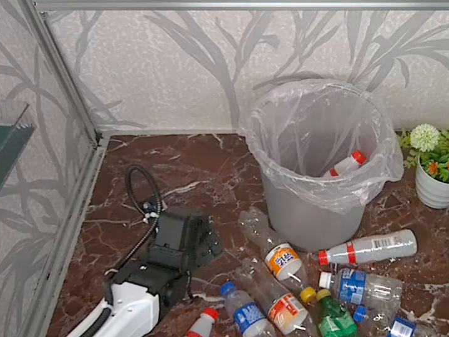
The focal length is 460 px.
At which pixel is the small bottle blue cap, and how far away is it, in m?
(251, 321), 0.854 m
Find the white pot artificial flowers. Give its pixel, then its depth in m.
(447, 163), 0.973 m
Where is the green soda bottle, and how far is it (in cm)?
(338, 326), 86.2 cm
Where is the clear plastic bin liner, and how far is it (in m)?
(328, 145), 1.023 m
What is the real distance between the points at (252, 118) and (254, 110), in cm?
1.9
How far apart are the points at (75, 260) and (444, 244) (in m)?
0.809
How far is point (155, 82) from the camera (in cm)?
114.7
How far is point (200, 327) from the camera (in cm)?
88.1
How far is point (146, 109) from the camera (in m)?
1.207
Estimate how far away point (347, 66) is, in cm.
112.3
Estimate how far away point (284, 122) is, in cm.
95.1
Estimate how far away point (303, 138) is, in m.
1.024
